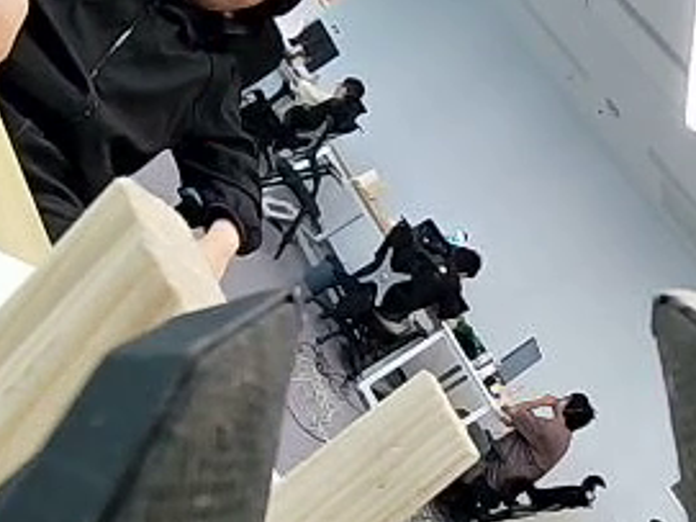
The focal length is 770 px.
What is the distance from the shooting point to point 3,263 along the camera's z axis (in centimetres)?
59.8

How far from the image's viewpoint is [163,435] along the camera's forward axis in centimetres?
6.8

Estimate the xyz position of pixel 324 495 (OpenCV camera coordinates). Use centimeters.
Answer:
(-0.7, 7.7, 26.1)

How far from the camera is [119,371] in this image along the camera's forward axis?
0.076m

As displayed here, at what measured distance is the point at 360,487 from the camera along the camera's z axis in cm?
25.9

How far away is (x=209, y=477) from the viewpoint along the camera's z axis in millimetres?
77

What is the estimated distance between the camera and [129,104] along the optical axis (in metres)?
1.332

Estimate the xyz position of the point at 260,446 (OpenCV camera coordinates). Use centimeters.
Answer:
(-1.0, 2.1, 9.1)

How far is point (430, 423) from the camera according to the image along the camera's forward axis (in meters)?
0.264

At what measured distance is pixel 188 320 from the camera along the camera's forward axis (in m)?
0.087

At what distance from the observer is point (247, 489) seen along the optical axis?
0.088 metres
